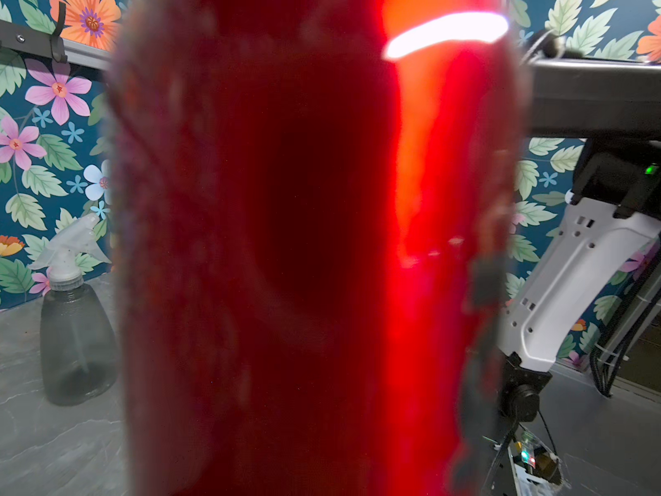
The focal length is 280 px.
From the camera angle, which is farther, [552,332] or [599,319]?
[599,319]

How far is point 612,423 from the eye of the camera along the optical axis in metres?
0.561

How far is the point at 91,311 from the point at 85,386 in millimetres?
96

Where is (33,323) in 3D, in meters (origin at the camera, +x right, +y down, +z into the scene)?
(-0.491, 0.118, 0.413)

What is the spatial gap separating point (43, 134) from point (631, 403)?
1.228 metres

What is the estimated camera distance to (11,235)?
427 mm

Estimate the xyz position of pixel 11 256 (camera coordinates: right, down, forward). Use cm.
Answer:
(-55.8, 1.3, 43.6)

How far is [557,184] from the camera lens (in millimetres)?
607

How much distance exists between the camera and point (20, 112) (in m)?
0.395

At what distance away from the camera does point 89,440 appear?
0.299m

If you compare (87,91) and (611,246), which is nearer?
(611,246)

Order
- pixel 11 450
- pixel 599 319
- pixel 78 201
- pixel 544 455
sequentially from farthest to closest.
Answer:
pixel 599 319
pixel 78 201
pixel 544 455
pixel 11 450

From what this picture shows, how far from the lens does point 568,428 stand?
0.520 meters

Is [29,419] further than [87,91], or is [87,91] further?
[87,91]

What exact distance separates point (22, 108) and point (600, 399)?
1.172 metres

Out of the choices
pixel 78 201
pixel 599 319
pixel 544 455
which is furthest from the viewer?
pixel 599 319

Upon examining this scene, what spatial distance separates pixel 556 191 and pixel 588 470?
45.9cm

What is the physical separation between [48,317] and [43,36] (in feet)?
1.256

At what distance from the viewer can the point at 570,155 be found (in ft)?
1.921

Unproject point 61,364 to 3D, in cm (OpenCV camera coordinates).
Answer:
(-33.5, 13.7, 31.5)

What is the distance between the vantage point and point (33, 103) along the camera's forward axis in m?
0.404

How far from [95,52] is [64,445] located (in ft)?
1.799

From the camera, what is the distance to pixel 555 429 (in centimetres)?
50.8
